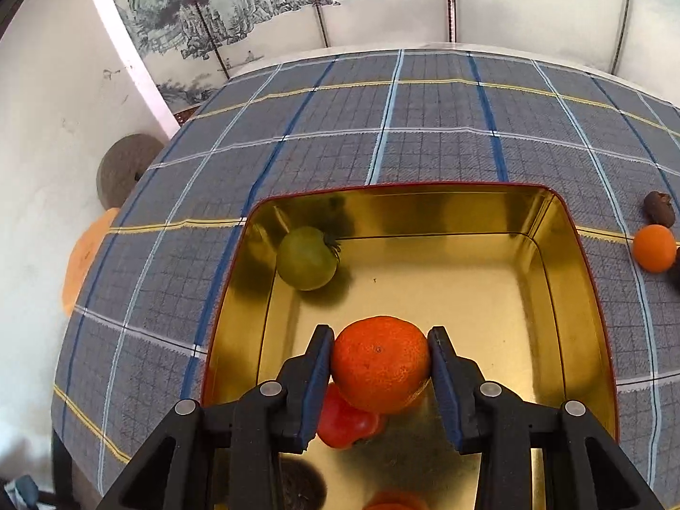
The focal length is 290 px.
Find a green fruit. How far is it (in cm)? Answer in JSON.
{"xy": [306, 259], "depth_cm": 15.5}
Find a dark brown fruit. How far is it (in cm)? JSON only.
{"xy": [301, 492], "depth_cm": 10.3}
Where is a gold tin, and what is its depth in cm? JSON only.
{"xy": [563, 230], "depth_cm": 13.3}
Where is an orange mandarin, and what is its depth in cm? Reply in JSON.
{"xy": [380, 363], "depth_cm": 9.4}
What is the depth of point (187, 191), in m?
0.26
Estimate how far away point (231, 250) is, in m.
0.21
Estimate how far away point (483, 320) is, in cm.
15.6
